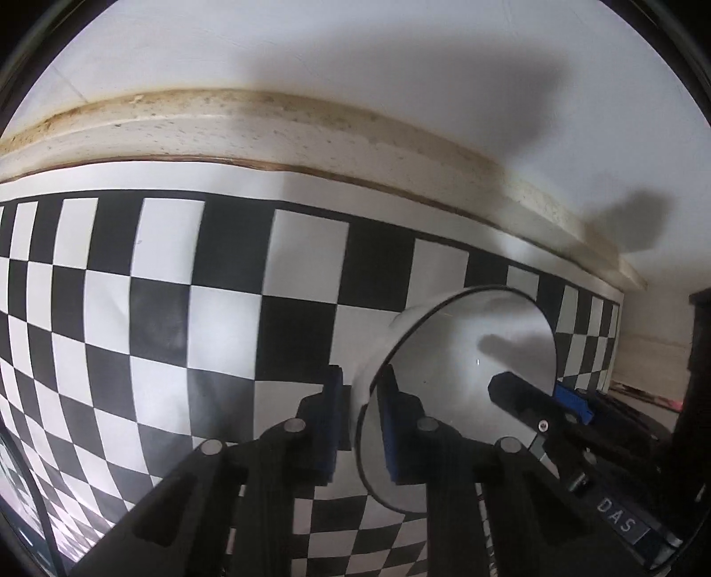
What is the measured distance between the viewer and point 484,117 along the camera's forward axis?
10.2 cm

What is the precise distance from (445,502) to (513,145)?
16.5 centimetres

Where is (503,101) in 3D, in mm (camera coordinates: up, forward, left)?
(89, 84, -65)

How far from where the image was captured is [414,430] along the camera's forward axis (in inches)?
3.20

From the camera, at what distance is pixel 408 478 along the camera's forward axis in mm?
66

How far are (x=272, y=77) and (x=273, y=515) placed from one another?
161mm

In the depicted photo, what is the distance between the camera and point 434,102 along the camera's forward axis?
0.331ft

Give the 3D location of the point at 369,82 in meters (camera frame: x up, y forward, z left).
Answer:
(0.098, 0.093, -0.005)

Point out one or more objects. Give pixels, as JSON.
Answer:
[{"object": "black-and-white checkered cloth", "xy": [178, 311]}, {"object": "stained cream ledge", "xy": [267, 124]}]

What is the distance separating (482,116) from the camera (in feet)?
0.332

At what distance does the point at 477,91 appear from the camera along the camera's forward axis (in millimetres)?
84

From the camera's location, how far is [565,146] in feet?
0.313

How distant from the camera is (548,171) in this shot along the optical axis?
0.126 meters
